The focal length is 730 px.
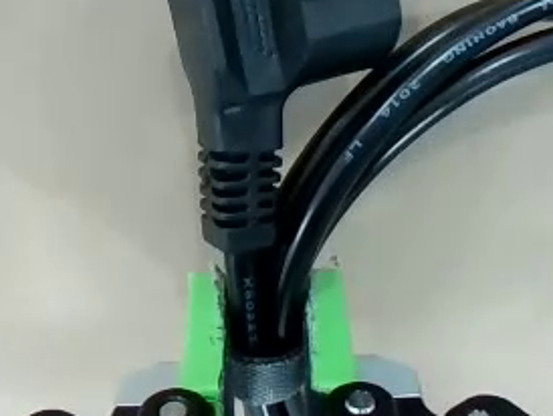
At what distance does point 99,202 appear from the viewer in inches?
6.78

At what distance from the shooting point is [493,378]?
7.53 inches

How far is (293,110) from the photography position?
163mm

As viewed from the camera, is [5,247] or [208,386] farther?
[5,247]

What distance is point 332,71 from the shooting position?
0.413 feet

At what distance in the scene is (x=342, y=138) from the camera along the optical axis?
13.8 cm

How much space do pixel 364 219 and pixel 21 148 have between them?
0.275ft

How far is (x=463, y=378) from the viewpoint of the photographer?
0.626 ft

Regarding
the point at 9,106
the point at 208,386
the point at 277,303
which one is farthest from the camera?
the point at 9,106

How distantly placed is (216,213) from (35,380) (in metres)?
0.093

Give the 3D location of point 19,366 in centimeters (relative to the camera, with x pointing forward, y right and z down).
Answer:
(19.0, -7.0, 4.5)

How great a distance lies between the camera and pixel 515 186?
6.73 inches

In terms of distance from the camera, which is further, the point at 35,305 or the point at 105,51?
the point at 35,305

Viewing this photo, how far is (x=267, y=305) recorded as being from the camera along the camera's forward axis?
0.469ft

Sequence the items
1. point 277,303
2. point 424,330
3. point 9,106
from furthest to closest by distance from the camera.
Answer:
point 424,330
point 9,106
point 277,303

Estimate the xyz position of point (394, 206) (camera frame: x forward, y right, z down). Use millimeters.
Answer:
(173, 28, 0)

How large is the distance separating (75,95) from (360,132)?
68mm

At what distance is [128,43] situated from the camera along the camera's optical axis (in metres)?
0.158

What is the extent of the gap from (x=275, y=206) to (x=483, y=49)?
51mm

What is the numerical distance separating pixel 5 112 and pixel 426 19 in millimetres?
100

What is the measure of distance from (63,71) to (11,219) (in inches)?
1.60

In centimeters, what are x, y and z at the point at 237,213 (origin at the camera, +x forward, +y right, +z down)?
(13.4, -0.7, 0.1)

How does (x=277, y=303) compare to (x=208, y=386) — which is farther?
(x=277, y=303)
